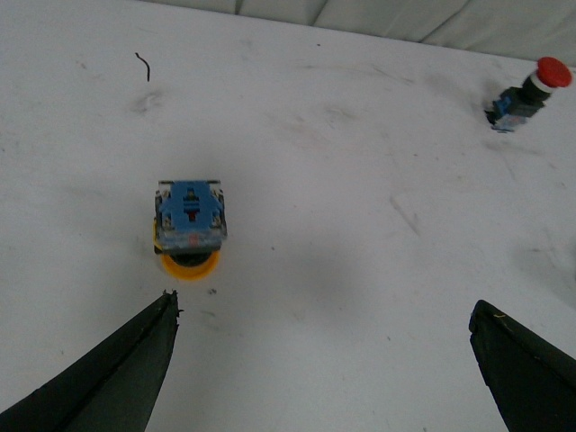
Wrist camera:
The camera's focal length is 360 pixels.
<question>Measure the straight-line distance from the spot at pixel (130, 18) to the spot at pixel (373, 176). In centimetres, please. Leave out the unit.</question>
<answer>27.0</answer>
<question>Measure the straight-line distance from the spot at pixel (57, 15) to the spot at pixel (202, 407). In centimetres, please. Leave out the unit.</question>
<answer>34.2</answer>
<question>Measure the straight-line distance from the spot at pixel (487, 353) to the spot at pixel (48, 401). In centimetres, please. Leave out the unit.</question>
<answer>9.8</answer>
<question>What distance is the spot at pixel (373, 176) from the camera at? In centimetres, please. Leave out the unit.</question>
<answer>32.6</answer>
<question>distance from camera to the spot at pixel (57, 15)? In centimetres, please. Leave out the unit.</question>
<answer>31.2</answer>
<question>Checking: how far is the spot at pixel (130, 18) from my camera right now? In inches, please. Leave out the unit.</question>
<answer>13.1</answer>
